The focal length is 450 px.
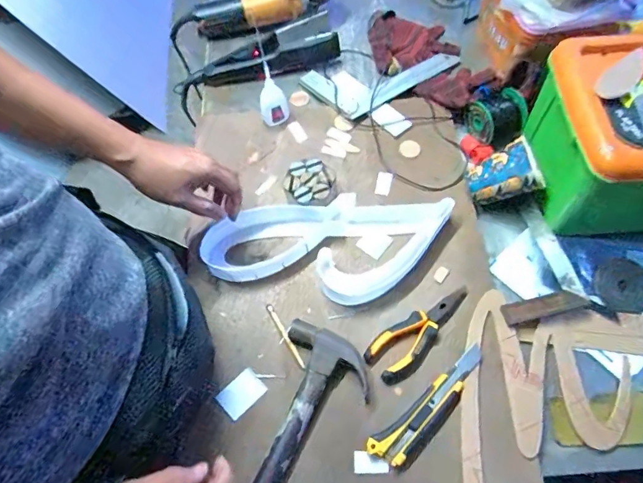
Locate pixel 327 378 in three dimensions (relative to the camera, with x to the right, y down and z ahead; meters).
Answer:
(0.007, 0.165, 0.542)

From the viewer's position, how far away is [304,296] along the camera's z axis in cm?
61.3

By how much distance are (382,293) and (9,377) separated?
428mm

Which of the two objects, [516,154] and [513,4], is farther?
[513,4]

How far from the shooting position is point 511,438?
52.4cm

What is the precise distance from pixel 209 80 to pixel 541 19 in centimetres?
54.9

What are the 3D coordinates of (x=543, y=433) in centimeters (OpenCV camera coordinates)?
(26.5, 22.9, 52.8)

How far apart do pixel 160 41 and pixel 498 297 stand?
6.262 ft

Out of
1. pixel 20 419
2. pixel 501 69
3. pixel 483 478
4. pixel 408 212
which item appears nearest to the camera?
pixel 20 419

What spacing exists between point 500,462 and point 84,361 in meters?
0.452

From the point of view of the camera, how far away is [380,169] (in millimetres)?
698

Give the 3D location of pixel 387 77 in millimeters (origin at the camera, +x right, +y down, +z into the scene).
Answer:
(117, -290, 799)

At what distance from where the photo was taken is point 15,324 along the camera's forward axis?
0.879ft

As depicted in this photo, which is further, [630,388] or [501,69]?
[501,69]

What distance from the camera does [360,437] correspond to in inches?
20.94

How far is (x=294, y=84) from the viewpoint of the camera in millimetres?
803

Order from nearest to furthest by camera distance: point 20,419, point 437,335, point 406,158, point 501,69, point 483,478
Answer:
1. point 20,419
2. point 483,478
3. point 437,335
4. point 406,158
5. point 501,69

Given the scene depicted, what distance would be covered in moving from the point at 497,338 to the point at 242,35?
67.2 cm

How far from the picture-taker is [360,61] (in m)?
0.826

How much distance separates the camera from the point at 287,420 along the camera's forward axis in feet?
1.694

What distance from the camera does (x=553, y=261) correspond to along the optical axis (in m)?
0.613

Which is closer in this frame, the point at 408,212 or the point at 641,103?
the point at 641,103

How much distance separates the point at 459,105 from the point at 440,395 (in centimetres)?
45.4
